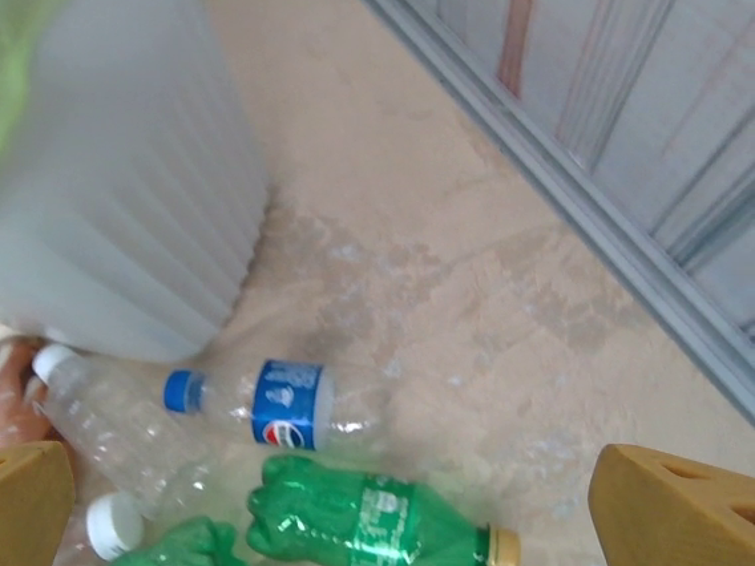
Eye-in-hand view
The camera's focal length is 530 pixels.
An instruction says 'move ___ from the white cap at pixel (114, 522) to reach the blue-capped bottle at pixel (281, 403)' in the camera's view. Which word would make it wrong, right or left?
(a) left
(b) right
a

Quick one, camera's view: which side of the white cap at pixel (114, 522) is farther from the gripper, right or left?
(a) right
(b) left
b

